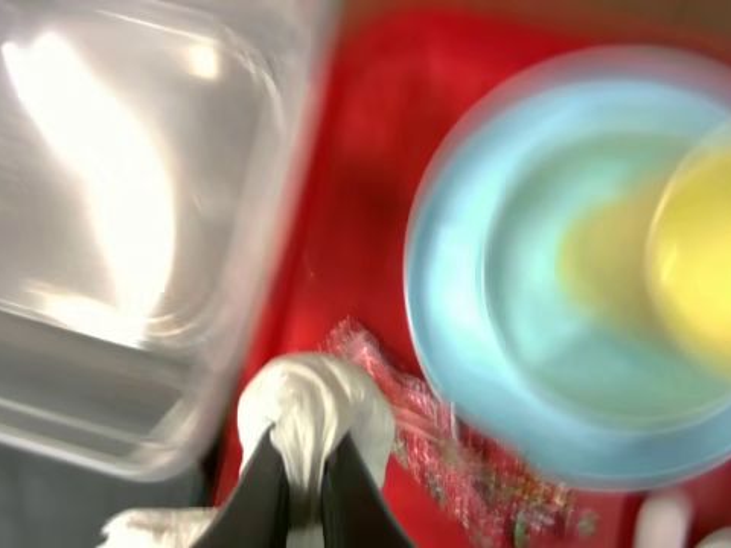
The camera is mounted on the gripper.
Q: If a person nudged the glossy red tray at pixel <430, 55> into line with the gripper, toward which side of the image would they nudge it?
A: Left
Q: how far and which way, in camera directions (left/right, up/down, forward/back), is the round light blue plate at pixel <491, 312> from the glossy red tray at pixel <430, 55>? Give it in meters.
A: Right: 0.028 m, down: 0.122 m, back: 0.002 m
